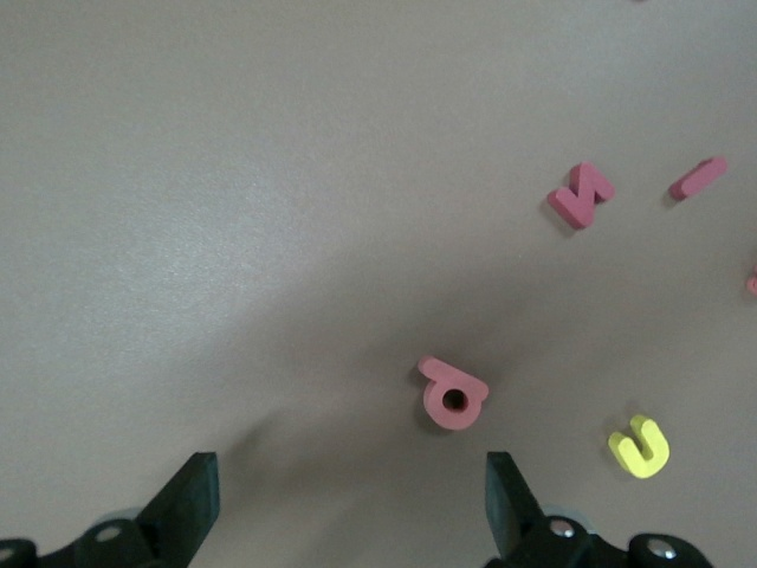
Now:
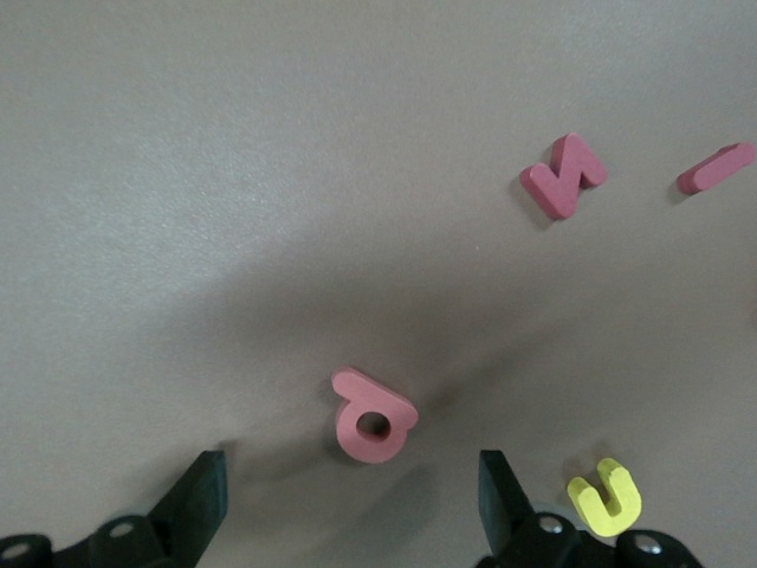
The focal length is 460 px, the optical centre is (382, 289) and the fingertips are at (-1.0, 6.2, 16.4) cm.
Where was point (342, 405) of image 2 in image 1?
[429, 385]
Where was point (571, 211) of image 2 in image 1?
[590, 221]
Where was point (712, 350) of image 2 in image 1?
[712, 322]
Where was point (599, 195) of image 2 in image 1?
[609, 207]
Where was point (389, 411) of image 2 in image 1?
[466, 388]
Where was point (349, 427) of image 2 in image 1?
[437, 402]
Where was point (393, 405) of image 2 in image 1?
[469, 383]
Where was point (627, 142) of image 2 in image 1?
[626, 164]
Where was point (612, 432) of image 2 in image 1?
[639, 393]
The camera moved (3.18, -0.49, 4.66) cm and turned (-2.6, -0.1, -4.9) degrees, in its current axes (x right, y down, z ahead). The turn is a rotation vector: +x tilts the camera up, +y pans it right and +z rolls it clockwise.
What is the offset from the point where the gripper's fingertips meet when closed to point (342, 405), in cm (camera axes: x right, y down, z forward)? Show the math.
Match in image 1: (429, 385)
Lens distortion: small
With the camera's turn undone = (429, 385) rotated by (2.6, 0.1, 4.9) degrees = (422, 367)
Shift in x = 422 - 342 = 80 px
Pixels from centre = 422 - 382 = 40 px
Depth = (focal length * move right - pixels from centre * move ahead) / shift = (460 * 3.18 - 40 * 4.66) / 80 = (1462.8 - 186.4) / 80 = 1276.4 / 80 = 16.0 cm
Right of the camera = (x - centre x) * depth / focal length = (342 - 382) * 16.0 / 460 = -1.4 cm
Down from the camera = (y - centre y) * depth / focal length = (405 - 289) * 16.0 / 460 = 4.0 cm
From the fingertips = (right, down, depth) - fingertips = (-1.4, 4.0, 16.0) - (-1.0, 6.2, 16.4) = (-0.4, -2.2, -0.4) cm
Would the fingertips close on that exact spot? no
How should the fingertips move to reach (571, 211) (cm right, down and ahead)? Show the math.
Match in image 1: (590, 221)
Lens distortion: small
With the camera's turn undone = (590, 221) rotated by (2.6, 0.1, 4.9) degrees = (598, 218)
Shift in x = 598 - 571 = 27 px
Pixels from centre = 598 - 382 = 216 px
Depth = (focal length * move right - pixels from centre * move ahead) / shift = (460 * 3.18 - 216 * 4.66) / 27 = (1462.8 - 1006.56) / 27 = 456.24 / 27 = 16.9 cm
Right of the camera = (x - centre x) * depth / focal length = (571 - 382) * 16.9 / 460 = 6.9 cm
Down from the camera = (y - centre y) * depth / focal length = (211 - 289) * 16.9 / 460 = -2.9 cm
From the fingertips = (right, down, depth) - fingertips = (6.9, -2.9, 16.9) - (-1.0, 6.2, 16.4) = (7.9, -9.1, 0.5) cm
Would the fingertips close on that exact spot? no
